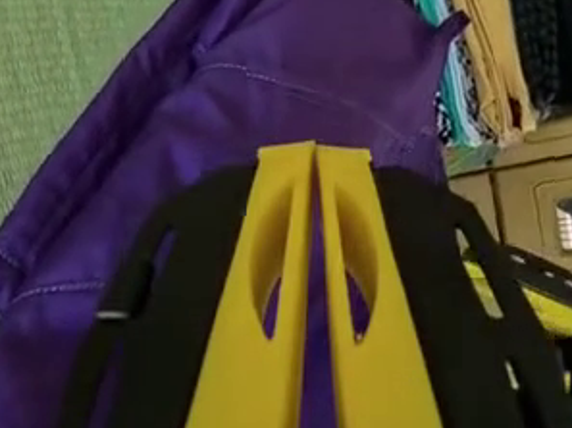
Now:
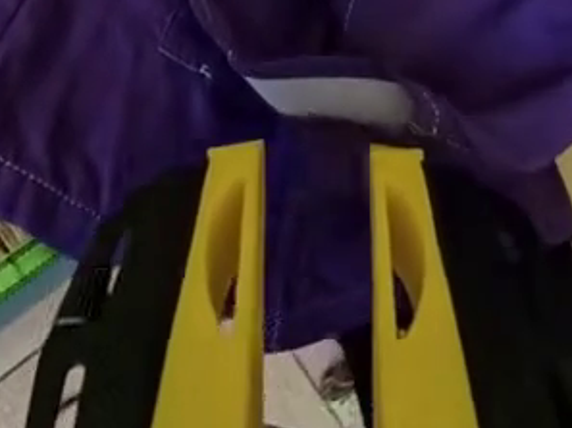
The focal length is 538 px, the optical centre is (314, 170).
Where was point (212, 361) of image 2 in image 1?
moved
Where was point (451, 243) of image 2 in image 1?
moved
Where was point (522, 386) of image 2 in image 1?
on the gripper
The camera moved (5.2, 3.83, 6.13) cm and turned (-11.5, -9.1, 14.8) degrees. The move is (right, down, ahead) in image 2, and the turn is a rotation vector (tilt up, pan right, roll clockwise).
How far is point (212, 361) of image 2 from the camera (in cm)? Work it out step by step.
Same point in image 1: it moved, so can't triangulate
Depth ≈ 7.5 cm
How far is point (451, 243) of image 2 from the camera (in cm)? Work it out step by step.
Same point in image 1: it moved, so can't triangulate
Depth ≈ 9.5 cm
